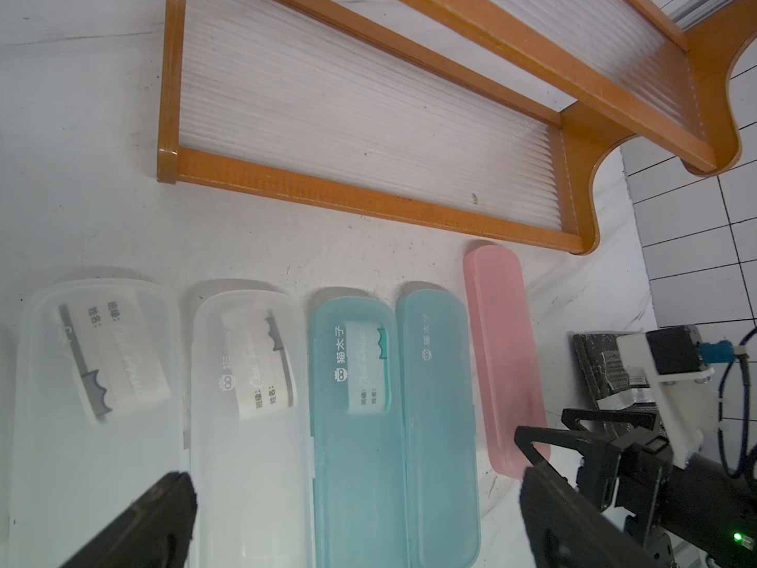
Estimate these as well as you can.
- which farther the teal case seen at (356, 397) vs the white label seen at (120, 378): The teal case.
- the tabletop pink case seen at (494, 278) z distance from camera: 37 cm.
- the white label seen at (120, 378) measured length: 7 cm.
